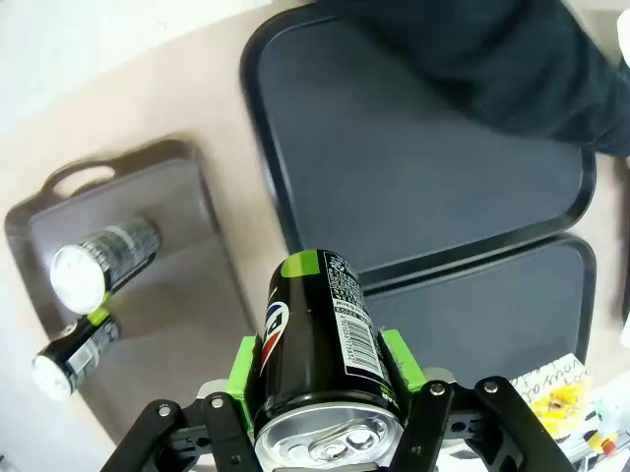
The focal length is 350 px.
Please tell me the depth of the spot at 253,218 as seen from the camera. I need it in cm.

32.9 centimetres or so.

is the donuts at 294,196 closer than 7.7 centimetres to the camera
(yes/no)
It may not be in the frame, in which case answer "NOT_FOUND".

NOT_FOUND

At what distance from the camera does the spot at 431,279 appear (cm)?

Roughly 34.9 centimetres.

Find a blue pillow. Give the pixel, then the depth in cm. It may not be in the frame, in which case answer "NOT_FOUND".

NOT_FOUND

